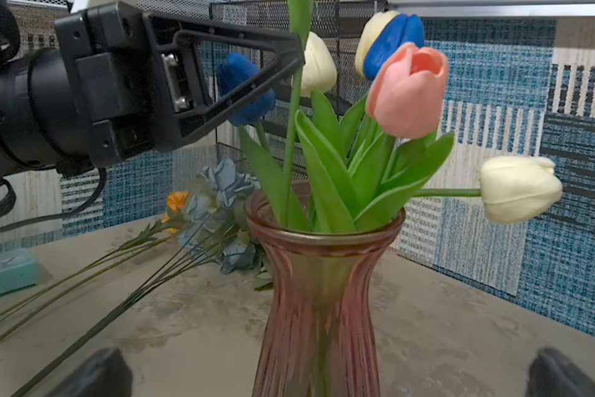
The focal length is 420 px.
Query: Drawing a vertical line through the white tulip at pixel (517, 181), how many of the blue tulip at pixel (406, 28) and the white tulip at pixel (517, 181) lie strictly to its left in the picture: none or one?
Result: One.
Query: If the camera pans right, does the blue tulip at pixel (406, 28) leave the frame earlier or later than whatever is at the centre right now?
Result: Later.
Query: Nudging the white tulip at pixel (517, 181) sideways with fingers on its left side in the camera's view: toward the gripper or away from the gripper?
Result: Away from the gripper.
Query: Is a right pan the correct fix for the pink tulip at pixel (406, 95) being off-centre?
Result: Yes.
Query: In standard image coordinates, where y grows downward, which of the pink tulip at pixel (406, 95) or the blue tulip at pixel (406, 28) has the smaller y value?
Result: The blue tulip.
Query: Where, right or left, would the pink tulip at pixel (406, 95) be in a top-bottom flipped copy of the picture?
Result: Right.
